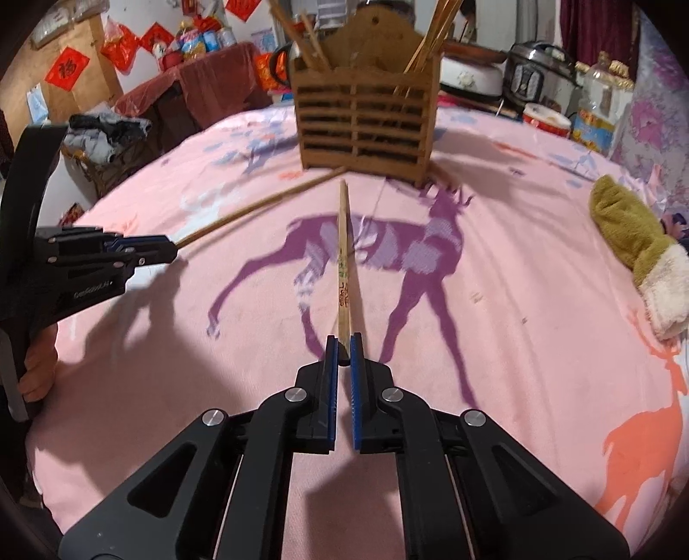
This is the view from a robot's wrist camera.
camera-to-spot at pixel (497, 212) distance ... 21.0cm
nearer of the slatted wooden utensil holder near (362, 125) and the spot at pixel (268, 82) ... The slatted wooden utensil holder near (362, 125)
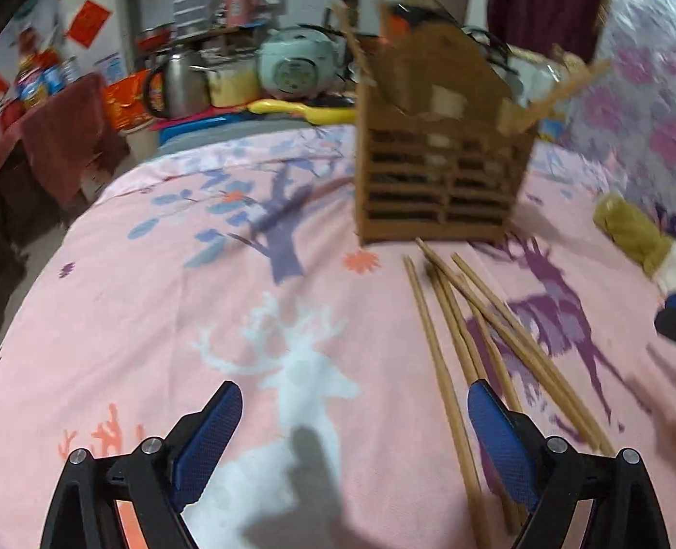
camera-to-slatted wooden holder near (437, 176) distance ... 21.6cm
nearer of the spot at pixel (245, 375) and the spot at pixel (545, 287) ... The spot at pixel (245, 375)
